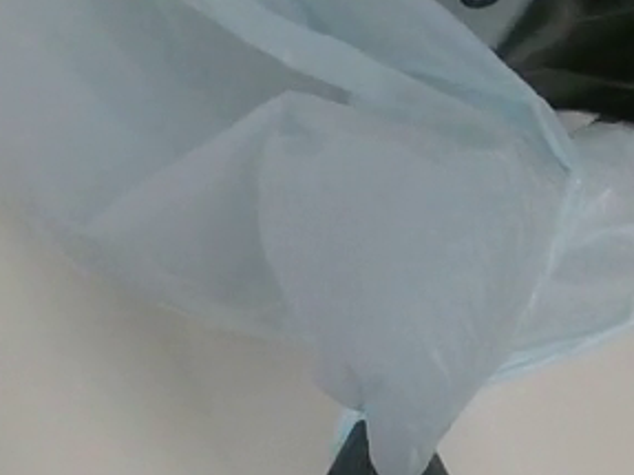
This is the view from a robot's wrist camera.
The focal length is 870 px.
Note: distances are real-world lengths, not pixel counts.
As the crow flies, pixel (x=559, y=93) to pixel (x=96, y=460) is 26 cm.
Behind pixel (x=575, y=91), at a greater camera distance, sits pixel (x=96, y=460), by 16 cm.
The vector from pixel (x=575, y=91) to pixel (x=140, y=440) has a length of 24 cm.
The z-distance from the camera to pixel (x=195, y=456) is 36 cm.
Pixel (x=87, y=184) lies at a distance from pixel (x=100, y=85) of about 4 cm.
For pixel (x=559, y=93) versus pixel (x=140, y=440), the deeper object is pixel (x=140, y=440).
